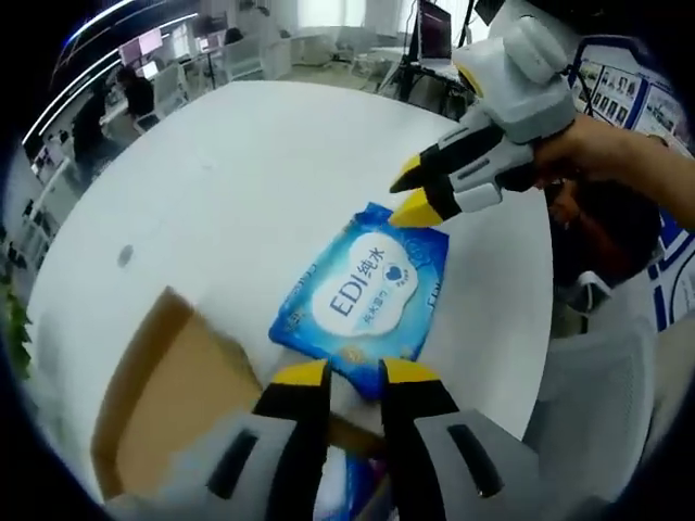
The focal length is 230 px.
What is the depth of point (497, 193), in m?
0.123
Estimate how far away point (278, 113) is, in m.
0.442
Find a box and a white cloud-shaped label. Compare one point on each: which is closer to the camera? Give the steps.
Box: pixel (177, 366), depth ~ 15.5 cm
White cloud-shaped label: pixel (358, 301), depth ~ 19.0 cm
Compare the depths: 15.5 < 19.0
Closer: box
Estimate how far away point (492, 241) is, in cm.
28.2
